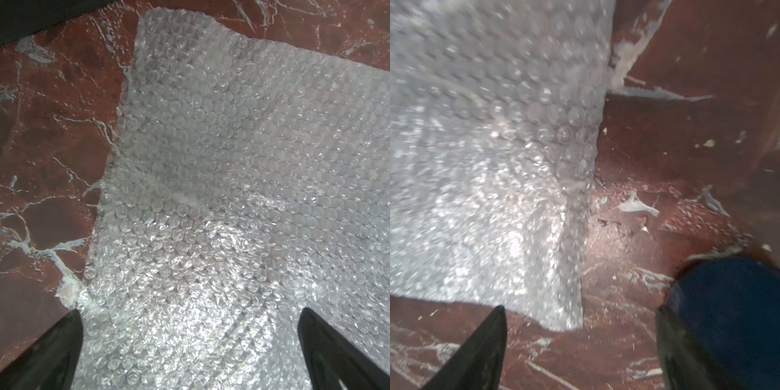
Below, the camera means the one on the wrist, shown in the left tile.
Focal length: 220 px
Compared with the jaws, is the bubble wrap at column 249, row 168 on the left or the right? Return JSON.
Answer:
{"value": "right"}
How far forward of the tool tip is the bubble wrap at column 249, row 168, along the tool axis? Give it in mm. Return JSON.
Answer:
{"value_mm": 111}
